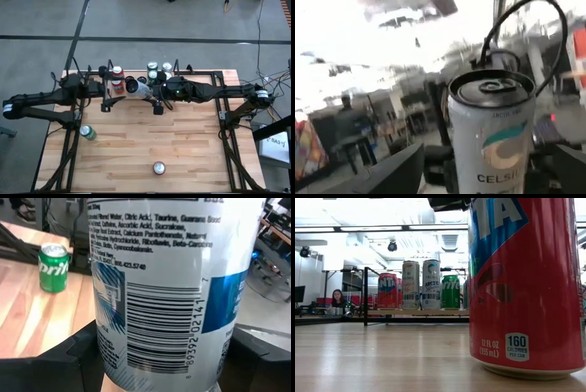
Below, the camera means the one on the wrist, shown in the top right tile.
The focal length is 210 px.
Q: Which direction and how far sideways to align the fingertips with the can near (491, 154), in centimetres?
A: 0.4 cm right
Q: Along the approach direction, how far must the gripper still advance to reach the can near (491, 154), in centimetres?
A: Approx. 2.5 cm
